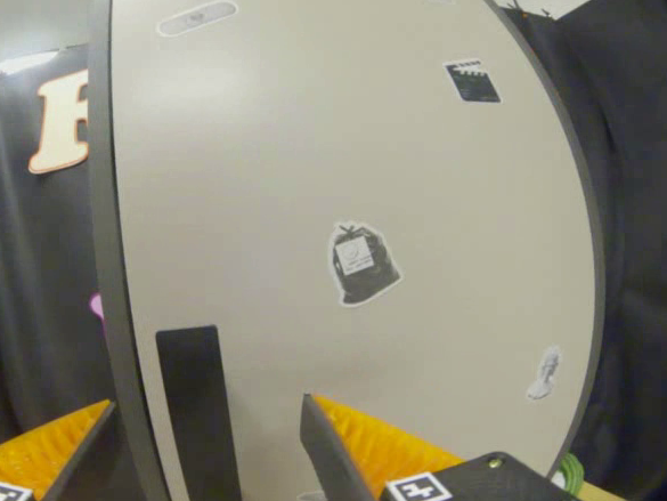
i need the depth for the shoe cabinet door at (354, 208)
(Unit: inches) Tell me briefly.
Looking through the camera, the shoe cabinet door at (354, 208) is about 8.0 inches away.
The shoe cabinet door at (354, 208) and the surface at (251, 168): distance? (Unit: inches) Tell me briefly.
distance from the shoe cabinet door at (354, 208) to the surface at (251, 168) is roughly 2.4 inches
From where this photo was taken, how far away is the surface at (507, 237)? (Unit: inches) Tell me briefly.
The surface at (507, 237) sits 8.8 inches from the camera.
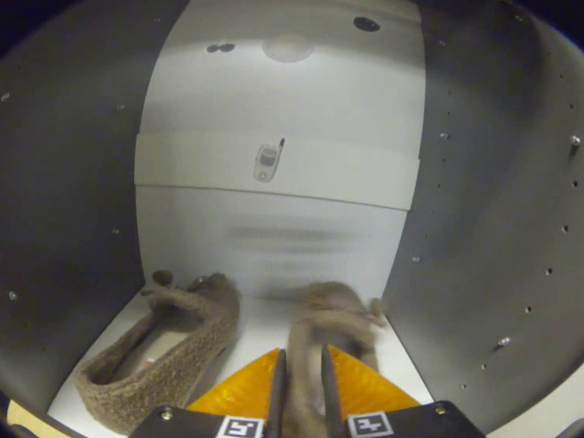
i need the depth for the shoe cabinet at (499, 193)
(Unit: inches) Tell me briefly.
Looking through the camera, the shoe cabinet at (499, 193) is about 5.7 inches away.
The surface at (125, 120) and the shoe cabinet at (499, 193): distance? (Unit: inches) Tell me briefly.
distance from the surface at (125, 120) to the shoe cabinet at (499, 193) is roughly 14.4 inches
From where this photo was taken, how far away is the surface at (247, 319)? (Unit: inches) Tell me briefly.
The surface at (247, 319) sits 10.5 inches from the camera.
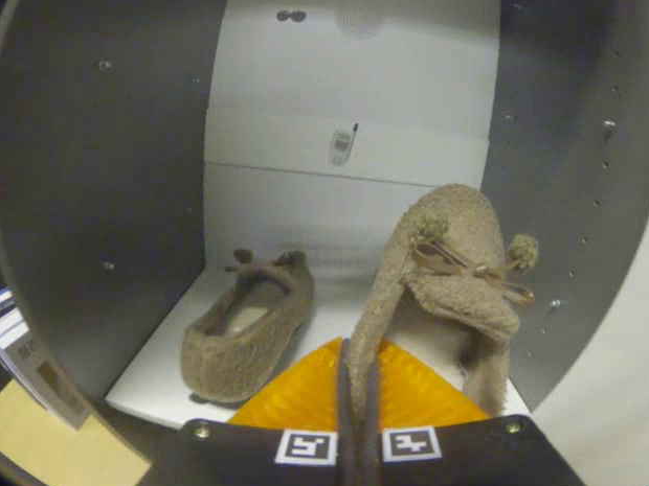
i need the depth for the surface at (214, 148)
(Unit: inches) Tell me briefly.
Looking through the camera, the surface at (214, 148) is about 15.0 inches away.
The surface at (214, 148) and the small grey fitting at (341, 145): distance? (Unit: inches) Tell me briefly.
distance from the surface at (214, 148) to the small grey fitting at (341, 145) is roughly 6.0 inches
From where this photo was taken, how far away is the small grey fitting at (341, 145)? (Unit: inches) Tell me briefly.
The small grey fitting at (341, 145) sits 14.8 inches from the camera.
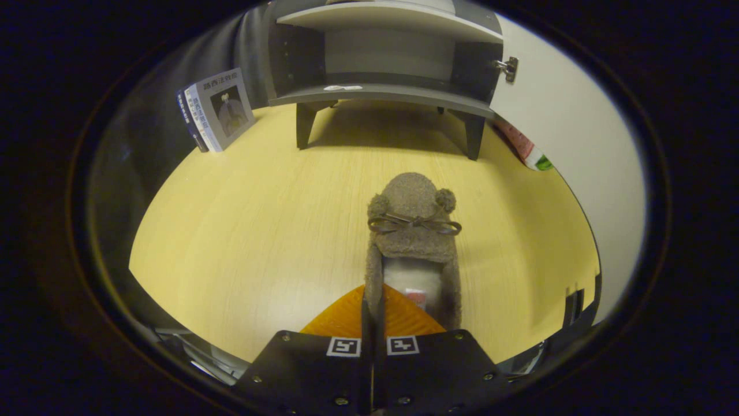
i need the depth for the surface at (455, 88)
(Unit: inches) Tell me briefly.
Looking through the camera, the surface at (455, 88) is about 11.2 inches away.
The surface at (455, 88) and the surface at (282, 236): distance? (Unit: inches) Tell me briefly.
distance from the surface at (455, 88) to the surface at (282, 236) is roughly 17.6 inches
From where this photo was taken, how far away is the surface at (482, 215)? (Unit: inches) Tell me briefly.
The surface at (482, 215) sits 9.3 inches from the camera.
